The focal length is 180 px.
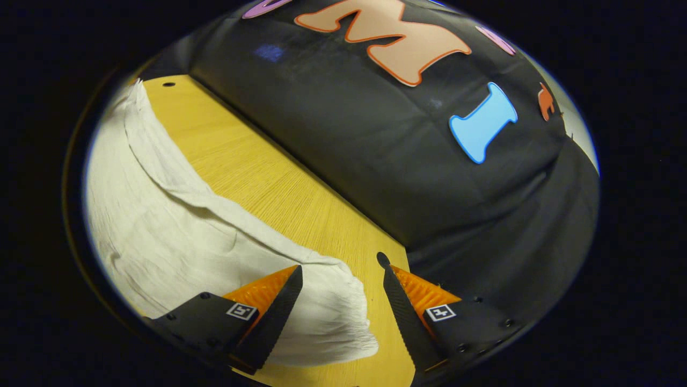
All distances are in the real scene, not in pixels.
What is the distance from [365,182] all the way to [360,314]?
1.052 feet

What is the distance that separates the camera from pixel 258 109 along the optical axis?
317 millimetres

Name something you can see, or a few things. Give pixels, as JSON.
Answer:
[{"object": "trousers", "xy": [177, 242]}]

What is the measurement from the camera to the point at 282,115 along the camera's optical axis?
32.3 cm

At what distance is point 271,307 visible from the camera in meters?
0.074

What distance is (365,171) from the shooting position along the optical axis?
390 mm

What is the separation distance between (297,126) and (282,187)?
15.5cm

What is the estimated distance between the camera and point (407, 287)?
3.89 inches

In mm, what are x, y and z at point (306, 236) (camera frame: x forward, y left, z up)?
(272, 62, -72)

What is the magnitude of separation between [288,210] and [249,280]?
0.156 meters

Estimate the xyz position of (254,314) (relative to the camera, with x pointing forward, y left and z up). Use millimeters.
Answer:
(59, 46, -67)

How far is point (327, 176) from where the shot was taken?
41.4cm

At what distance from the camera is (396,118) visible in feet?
1.029

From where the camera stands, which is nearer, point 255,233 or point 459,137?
point 255,233

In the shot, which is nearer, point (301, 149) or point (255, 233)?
point (255, 233)

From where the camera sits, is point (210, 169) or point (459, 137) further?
point (459, 137)

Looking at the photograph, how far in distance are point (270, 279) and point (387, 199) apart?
37.9cm

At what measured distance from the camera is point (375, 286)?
0.997 ft
